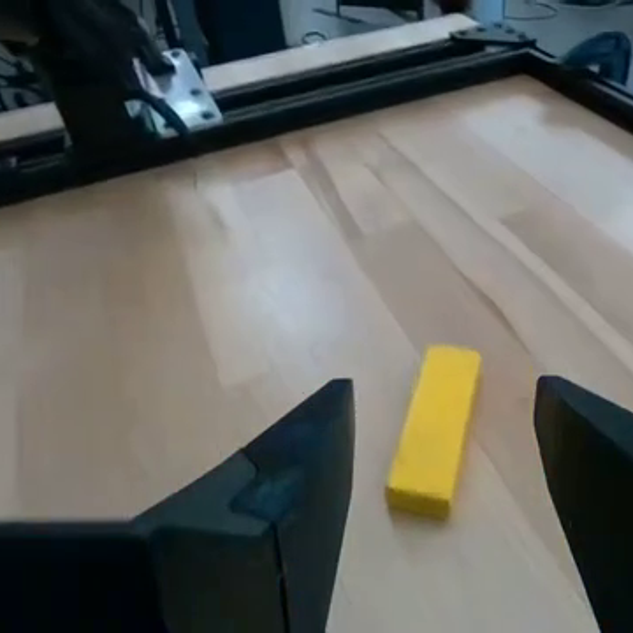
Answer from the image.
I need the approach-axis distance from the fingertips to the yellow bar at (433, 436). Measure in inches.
4.1 in
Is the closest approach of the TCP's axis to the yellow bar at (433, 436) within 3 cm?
No
